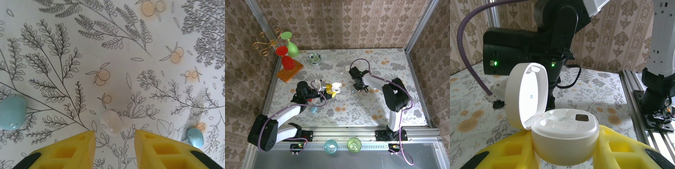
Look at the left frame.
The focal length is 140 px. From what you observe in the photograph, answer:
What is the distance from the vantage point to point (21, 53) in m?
0.086

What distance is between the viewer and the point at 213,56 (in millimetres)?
134

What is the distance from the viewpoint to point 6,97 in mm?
86

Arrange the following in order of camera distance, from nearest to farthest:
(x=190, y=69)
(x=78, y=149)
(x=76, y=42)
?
1. (x=78, y=149)
2. (x=76, y=42)
3. (x=190, y=69)

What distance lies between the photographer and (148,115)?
129mm

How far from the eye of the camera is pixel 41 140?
0.104 m

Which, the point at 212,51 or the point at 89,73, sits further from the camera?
the point at 212,51

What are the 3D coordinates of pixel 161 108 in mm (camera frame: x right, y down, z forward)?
(46, 23, 131)

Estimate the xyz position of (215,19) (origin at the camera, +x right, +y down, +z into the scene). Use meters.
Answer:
(0.093, -0.059, 0.124)

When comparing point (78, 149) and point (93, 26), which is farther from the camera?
point (93, 26)

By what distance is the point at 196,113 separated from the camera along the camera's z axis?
5.80 inches

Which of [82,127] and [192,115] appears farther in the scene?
[192,115]

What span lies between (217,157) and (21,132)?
22.8cm

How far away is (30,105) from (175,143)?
0.312 feet

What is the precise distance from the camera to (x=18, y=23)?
0.082 meters

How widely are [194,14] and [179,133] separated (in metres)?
0.117

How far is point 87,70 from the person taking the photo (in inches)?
3.99

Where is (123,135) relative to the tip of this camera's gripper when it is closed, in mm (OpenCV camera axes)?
(8, 11, 32)

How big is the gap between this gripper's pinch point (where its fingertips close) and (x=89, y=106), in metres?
0.031

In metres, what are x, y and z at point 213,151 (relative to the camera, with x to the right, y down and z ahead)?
(0.128, 0.086, 0.174)

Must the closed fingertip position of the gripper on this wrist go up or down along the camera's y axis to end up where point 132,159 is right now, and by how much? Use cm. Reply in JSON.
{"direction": "down", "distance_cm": 3.9}

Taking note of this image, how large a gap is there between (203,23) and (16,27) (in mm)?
145

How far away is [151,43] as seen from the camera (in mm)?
111

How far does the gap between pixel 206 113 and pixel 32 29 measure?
0.181 m

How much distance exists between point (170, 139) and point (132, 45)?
7.0 cm

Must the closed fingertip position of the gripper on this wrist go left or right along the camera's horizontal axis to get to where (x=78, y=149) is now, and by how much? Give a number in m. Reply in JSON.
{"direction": "left", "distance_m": 0.018}

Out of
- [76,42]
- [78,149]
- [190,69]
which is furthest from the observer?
[190,69]
